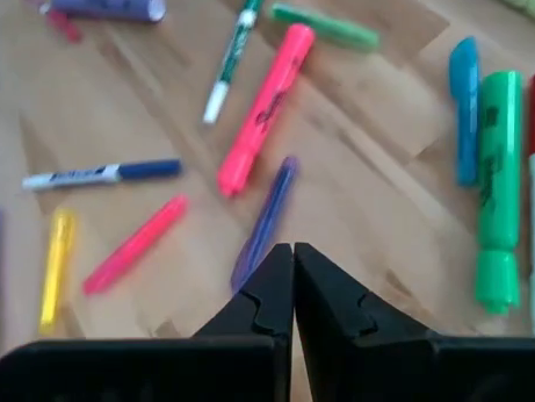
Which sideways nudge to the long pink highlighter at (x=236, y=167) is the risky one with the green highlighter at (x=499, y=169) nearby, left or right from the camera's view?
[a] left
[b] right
b
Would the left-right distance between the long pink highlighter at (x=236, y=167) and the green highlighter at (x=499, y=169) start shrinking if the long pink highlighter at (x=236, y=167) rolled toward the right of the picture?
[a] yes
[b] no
a
